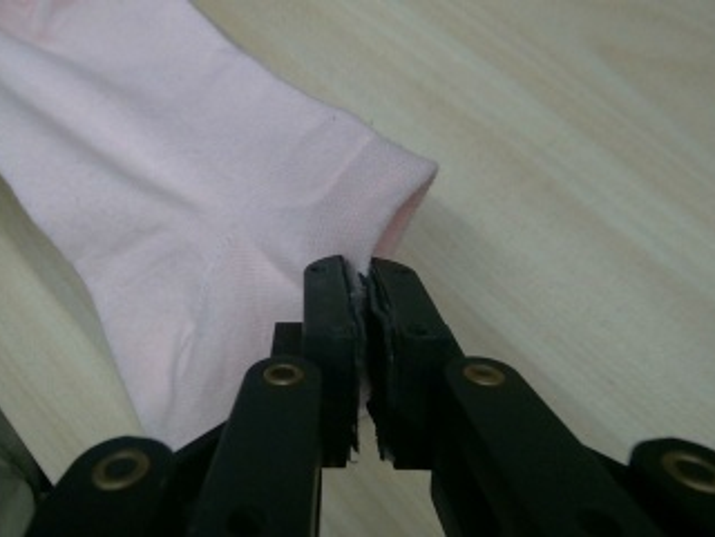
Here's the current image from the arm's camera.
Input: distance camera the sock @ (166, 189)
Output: 10.5 cm
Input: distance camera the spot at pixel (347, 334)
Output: 7.4 cm
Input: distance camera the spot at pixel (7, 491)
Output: 23.0 cm
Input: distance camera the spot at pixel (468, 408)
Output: 6.4 cm
